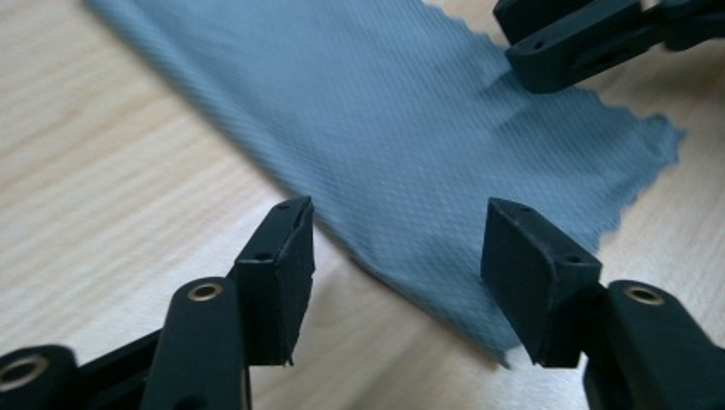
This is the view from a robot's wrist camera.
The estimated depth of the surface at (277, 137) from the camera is 5.4 in.
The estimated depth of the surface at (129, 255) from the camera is 4.7 in.
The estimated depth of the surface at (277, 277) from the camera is 2.7 in.
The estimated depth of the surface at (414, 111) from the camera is 5.9 in.
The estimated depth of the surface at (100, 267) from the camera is 4.7 in.
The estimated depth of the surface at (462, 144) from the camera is 5.6 in.
